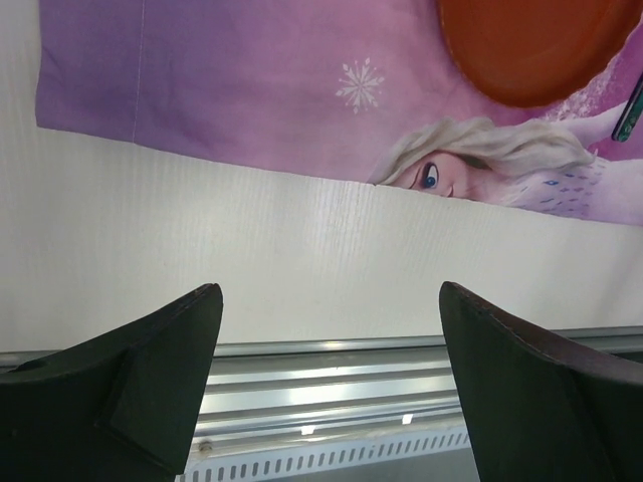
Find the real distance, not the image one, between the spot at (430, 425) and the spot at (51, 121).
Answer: Around 16.7 inches.
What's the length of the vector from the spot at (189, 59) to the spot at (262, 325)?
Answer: Around 7.7 inches.
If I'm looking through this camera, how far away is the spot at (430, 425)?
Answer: Around 16.4 inches.
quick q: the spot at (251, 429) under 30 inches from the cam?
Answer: Yes.
